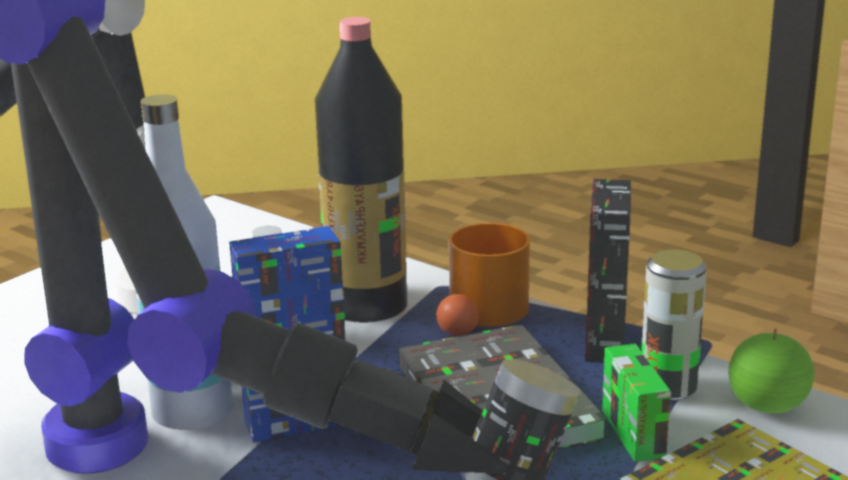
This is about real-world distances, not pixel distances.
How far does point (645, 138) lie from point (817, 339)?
1051 mm

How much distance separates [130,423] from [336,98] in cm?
37.2

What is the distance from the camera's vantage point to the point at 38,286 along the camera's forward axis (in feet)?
4.787

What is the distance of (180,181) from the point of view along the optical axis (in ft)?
3.640

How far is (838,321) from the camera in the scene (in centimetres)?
280.6

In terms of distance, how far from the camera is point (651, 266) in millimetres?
1168

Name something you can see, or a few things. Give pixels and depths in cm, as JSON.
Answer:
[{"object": "can", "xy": [674, 318], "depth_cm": 116.9}]

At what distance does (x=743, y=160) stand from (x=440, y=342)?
2601 mm

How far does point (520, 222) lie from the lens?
3.327 m

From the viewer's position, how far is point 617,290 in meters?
1.240

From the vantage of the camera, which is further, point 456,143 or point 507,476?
point 456,143

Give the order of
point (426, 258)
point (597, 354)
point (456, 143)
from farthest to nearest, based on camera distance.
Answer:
point (456, 143), point (426, 258), point (597, 354)

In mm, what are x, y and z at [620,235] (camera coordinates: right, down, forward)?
(184, -4, 1217)

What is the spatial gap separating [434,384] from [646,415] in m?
0.206

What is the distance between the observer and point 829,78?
3639 mm

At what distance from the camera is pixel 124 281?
1386 mm

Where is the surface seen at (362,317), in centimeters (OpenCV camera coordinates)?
(-6.4, 8.1, 136.2)

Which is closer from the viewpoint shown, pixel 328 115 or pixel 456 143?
pixel 328 115
